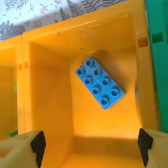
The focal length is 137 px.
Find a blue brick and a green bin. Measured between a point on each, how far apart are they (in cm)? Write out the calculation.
Blue brick: at (100, 82), depth ≈ 16.8 cm
Green bin: at (159, 70), depth ≈ 9.1 cm
Difference in the image plane ≈ 3.5 cm
Depth difference = 16.8 - 9.1 = 7.7 cm
Straight-line distance = √(difference in the image plane² + depth difference²) = √(3.5² + 7.7²) = 8.5 cm
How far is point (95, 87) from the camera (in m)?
0.167
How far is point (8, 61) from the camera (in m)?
0.213
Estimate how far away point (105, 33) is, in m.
0.134
